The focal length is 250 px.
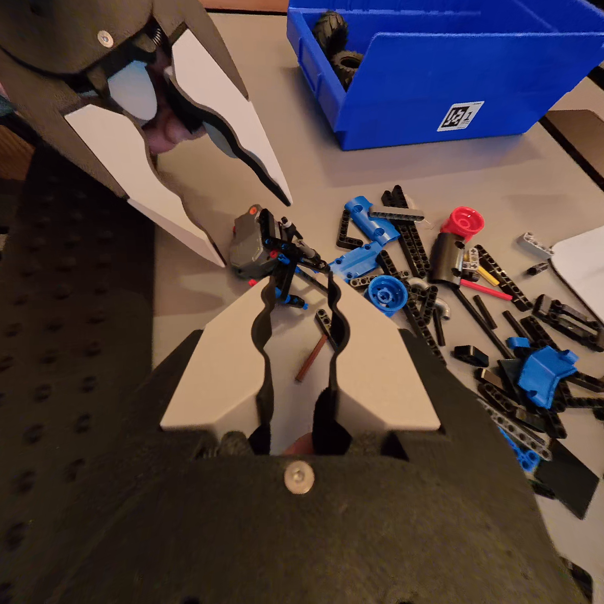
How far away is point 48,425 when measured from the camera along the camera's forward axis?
13.8cm

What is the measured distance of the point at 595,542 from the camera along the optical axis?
0.156m

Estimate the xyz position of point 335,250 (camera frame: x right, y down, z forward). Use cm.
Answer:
(3.1, -4.7, 23.2)

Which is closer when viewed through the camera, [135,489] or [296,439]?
[135,489]

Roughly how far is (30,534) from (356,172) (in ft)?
1.153

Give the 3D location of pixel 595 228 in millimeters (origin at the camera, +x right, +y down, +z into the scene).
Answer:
(312, -78, 269)

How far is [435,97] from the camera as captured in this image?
0.254m

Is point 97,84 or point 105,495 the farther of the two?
point 97,84

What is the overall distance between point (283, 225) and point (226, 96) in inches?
3.23

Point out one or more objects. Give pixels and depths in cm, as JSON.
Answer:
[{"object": "white printed sticker", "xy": [460, 116], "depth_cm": 28.4}, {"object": "table", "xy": [376, 170], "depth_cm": 28.3}, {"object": "blue bin", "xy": [425, 98], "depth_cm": 25.3}]

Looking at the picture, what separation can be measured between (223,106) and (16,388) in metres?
0.200

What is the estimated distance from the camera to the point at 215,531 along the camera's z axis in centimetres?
4.2

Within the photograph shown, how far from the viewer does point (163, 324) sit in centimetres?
18.8

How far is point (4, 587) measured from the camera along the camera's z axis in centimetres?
11.2

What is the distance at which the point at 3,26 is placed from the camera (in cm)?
10.3

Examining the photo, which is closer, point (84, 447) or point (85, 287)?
point (84, 447)

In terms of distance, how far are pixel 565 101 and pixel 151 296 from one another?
24.80 inches

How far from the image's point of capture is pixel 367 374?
75 mm
